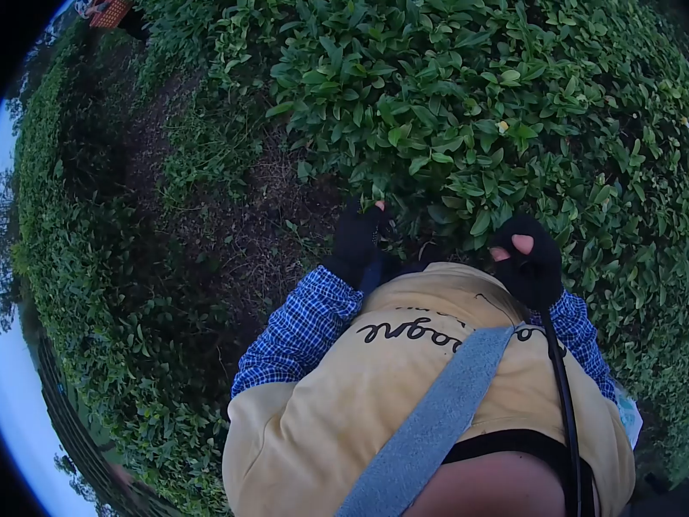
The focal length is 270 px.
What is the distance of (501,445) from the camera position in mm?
125

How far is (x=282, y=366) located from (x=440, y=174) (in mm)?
363

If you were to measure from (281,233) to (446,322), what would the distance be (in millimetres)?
1165

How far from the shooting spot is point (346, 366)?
0.637ft

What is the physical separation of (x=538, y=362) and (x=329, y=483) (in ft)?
0.609

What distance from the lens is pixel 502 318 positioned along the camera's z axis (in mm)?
257

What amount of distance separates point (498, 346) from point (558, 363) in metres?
0.060

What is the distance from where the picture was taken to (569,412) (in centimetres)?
12.2

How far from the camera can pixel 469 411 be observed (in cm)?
14.9

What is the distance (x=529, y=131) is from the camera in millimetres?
273

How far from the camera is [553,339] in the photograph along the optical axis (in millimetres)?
170

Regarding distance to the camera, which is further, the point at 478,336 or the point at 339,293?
the point at 339,293

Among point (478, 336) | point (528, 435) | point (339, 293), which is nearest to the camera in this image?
point (528, 435)

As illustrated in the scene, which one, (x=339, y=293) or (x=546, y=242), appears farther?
(x=339, y=293)

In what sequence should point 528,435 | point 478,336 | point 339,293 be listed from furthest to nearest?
point 339,293
point 478,336
point 528,435

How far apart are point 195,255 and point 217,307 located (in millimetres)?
571

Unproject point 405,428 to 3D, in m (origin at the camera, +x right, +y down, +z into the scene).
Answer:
(0.039, 0.117, 0.152)

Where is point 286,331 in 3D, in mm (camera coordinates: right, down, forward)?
(-78, 95, 336)

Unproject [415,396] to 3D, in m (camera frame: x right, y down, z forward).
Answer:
(0.050, 0.102, 0.172)

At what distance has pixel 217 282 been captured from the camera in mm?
1441

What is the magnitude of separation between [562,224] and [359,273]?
0.333 metres

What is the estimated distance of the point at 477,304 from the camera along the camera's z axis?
27.6 cm
